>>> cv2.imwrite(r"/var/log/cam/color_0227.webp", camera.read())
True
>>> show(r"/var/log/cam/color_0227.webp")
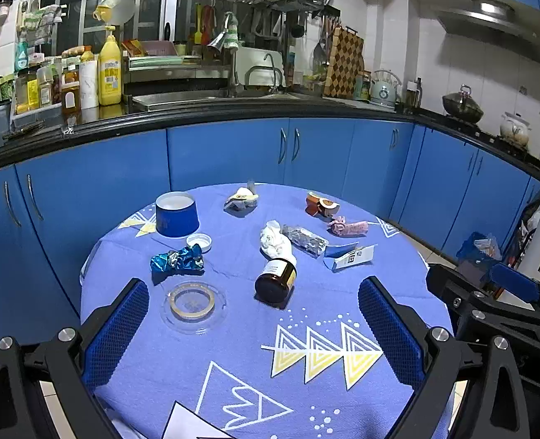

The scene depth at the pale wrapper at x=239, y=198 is forty-nine centimetres.
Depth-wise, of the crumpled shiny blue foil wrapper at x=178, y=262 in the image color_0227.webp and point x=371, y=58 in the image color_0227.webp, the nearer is the crumpled shiny blue foil wrapper at x=178, y=262 in the image color_0227.webp.
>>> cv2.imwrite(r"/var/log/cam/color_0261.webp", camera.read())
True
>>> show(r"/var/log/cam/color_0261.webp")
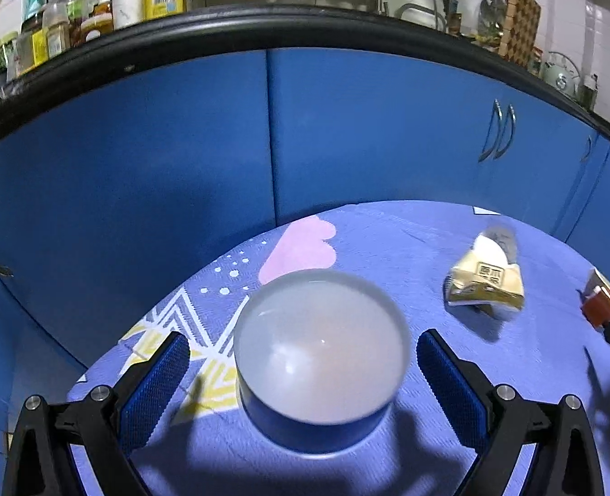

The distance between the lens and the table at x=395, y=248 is twenty-one centimetres.
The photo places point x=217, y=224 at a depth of twenty-seven centimetres.
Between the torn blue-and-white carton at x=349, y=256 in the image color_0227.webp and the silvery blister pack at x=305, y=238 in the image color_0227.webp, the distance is eight centimetres.
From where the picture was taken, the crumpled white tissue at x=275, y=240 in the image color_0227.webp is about forty centimetres away.
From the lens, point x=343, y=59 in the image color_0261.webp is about twenty-one centimetres away.
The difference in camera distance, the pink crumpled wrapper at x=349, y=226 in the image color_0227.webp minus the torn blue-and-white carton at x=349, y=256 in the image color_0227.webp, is seven centimetres.
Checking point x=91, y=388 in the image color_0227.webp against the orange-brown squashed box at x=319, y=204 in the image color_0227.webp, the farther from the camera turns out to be the orange-brown squashed box at x=319, y=204 in the image color_0227.webp.
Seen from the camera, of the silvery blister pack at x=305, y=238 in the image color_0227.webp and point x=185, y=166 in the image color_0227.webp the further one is point x=185, y=166 in the image color_0227.webp.
